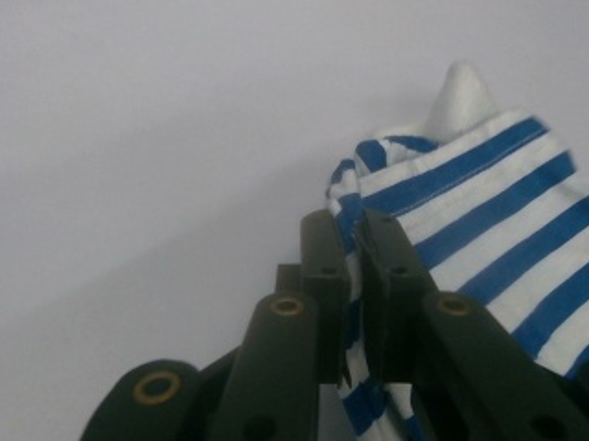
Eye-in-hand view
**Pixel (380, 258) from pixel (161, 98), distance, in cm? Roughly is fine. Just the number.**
13

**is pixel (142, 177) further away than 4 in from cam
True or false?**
true

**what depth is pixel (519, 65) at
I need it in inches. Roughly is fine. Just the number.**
9

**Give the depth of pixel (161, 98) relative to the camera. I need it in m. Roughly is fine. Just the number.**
0.18

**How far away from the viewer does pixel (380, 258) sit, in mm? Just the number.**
84

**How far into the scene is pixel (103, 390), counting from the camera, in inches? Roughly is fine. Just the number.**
5

